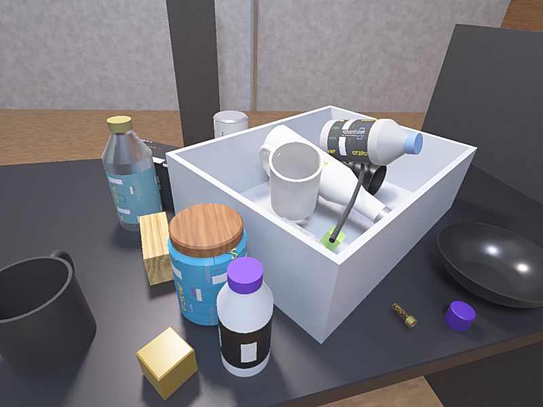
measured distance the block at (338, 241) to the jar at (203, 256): 18 cm
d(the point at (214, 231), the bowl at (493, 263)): 41 cm
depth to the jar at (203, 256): 28 cm
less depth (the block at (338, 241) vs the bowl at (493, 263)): the block
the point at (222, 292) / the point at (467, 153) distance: 45 cm
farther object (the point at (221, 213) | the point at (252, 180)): the point at (252, 180)
